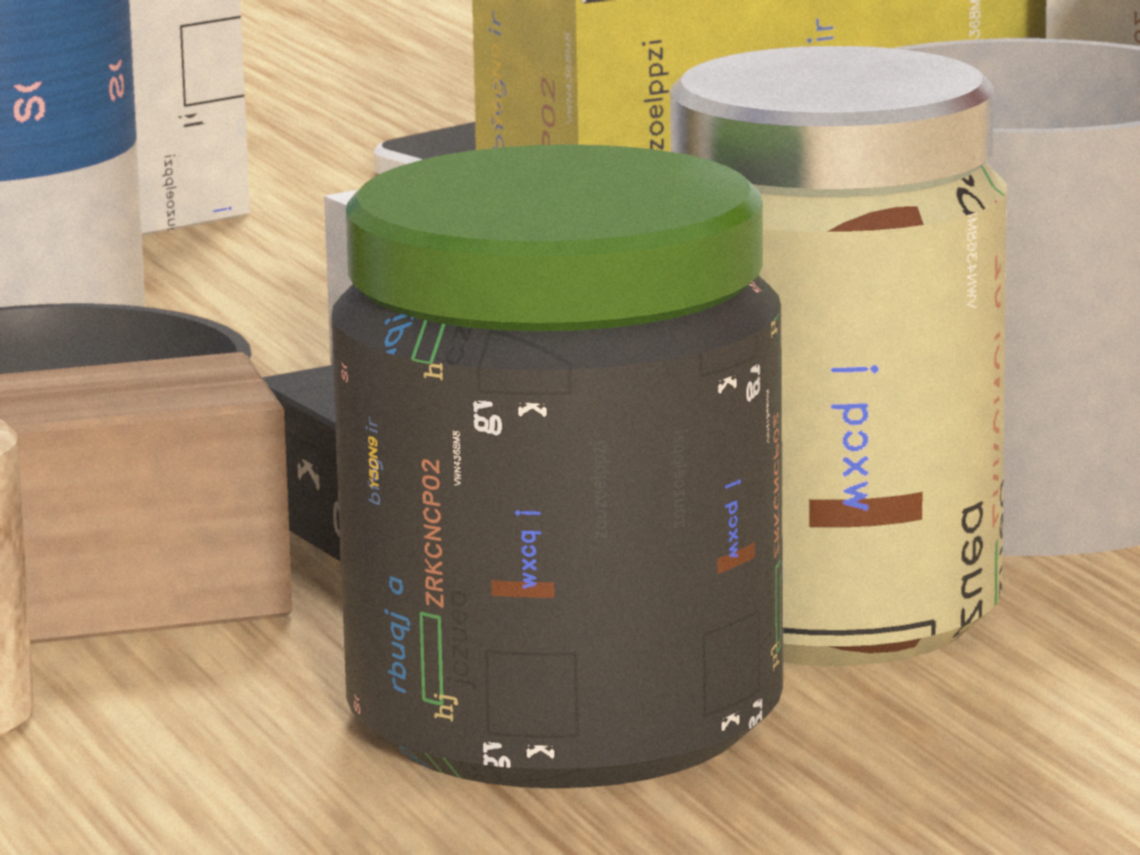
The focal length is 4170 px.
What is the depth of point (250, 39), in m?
1.271
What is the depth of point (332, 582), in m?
0.796
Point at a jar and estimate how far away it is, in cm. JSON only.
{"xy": [560, 464], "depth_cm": 67.2}
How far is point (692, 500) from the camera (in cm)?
68.1
